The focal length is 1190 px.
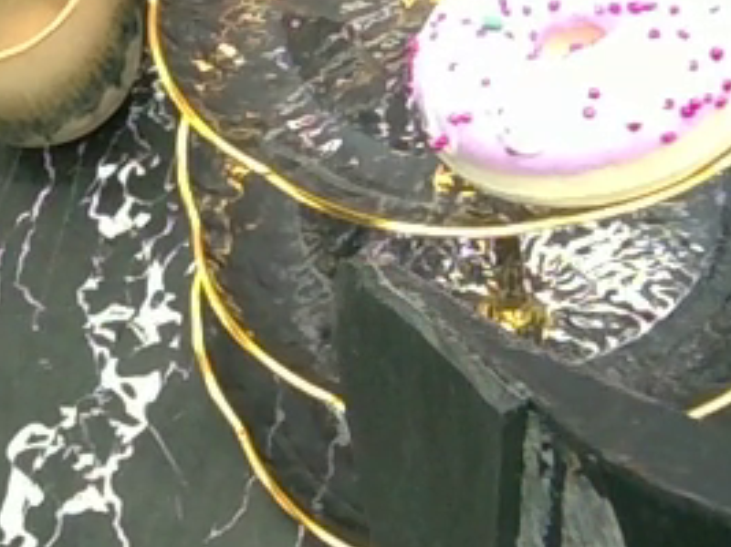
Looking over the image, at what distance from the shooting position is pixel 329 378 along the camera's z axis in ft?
1.139

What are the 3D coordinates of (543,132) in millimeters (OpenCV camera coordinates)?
(32, -27, 240)

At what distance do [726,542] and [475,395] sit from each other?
3.7cm

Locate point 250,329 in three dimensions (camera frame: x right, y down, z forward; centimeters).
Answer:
(-3.5, 1.6, 35.5)

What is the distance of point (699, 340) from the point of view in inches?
14.04

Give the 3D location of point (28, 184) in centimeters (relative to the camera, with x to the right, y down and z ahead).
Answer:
(-16.2, -4.2, 55.9)

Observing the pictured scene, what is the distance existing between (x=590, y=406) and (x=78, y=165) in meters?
0.484

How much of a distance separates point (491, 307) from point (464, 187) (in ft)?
0.422

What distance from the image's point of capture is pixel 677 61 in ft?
0.802

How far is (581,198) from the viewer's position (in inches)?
9.70

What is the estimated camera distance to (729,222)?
0.373 m

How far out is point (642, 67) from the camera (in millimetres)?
245

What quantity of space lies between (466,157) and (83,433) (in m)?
0.304

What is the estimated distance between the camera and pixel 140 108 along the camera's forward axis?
566 millimetres

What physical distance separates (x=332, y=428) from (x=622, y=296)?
0.154 metres

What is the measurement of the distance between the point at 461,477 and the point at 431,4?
0.657 feet

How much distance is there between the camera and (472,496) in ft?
0.366

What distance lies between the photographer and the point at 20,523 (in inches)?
19.35
